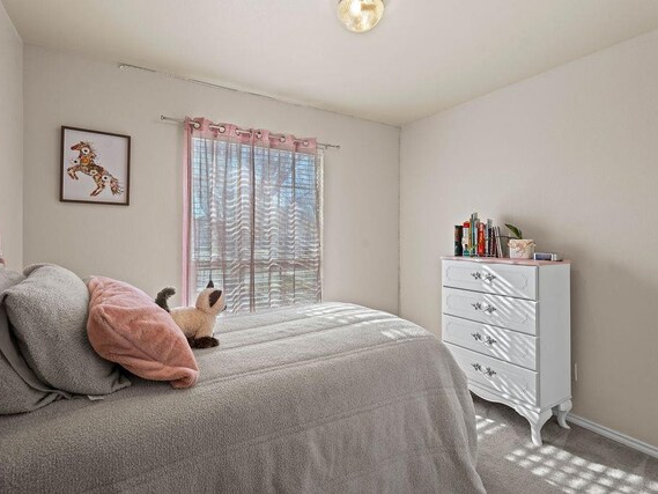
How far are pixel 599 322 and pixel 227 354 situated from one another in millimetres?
2478

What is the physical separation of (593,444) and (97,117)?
13.1 ft

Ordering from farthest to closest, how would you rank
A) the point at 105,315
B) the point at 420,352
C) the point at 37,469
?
the point at 420,352 > the point at 105,315 > the point at 37,469

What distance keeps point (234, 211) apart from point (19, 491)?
2266 mm

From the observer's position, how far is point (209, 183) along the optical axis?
2790mm

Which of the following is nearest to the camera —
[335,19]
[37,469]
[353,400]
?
[37,469]

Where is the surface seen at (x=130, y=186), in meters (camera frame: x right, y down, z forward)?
(-1.48, -0.45, 2.55)

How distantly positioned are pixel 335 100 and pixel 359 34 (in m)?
1.04

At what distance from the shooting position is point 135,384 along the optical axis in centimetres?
117

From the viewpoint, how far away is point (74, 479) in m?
0.86

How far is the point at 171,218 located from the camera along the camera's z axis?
8.88 feet

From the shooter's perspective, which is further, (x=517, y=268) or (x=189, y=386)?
(x=517, y=268)

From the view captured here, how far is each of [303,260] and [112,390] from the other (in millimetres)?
2222

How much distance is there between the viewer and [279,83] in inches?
112

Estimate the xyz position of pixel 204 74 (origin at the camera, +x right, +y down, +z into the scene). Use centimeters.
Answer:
(-98, -134, 268)

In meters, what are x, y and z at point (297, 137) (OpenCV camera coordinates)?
(-0.30, -1.04, 3.27)

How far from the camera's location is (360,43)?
7.37 feet

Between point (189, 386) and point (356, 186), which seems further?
point (356, 186)

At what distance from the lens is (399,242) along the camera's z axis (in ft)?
12.9

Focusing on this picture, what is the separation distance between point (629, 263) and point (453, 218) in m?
1.37

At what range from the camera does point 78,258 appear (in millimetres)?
2379

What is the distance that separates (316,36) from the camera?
2171mm

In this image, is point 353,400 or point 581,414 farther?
point 581,414
